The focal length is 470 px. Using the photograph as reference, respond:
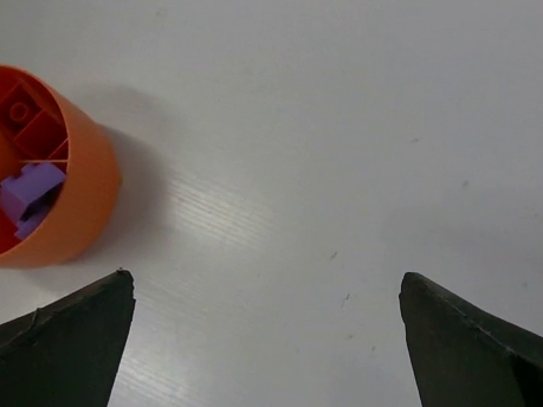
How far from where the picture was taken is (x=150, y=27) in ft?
1.450

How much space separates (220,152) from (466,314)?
1.064ft

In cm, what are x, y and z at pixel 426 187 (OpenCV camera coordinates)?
(12.6, -1.3, 37.5)

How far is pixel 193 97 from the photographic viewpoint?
16.59 inches

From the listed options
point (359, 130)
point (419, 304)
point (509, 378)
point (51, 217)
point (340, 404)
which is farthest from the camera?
point (359, 130)

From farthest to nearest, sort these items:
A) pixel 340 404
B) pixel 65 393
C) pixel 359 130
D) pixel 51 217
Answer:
pixel 359 130
pixel 340 404
pixel 51 217
pixel 65 393

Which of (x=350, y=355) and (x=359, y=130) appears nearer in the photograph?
(x=350, y=355)

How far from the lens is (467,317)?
10.1 centimetres

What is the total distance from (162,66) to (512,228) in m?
0.331

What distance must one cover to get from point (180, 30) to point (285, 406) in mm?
342

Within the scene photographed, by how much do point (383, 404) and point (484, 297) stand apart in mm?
113

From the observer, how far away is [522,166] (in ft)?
1.205

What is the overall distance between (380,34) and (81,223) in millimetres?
293

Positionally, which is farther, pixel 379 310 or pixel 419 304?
pixel 379 310

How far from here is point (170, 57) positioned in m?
0.433

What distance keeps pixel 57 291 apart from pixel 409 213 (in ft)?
1.010

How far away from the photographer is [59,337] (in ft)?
0.337

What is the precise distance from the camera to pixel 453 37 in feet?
1.301

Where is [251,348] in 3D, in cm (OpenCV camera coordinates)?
(-1.6, 11.7, 37.1)

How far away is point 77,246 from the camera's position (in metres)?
0.382

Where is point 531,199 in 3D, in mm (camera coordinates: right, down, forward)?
(205, -3, 361)

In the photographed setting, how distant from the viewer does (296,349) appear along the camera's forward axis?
1.199 feet
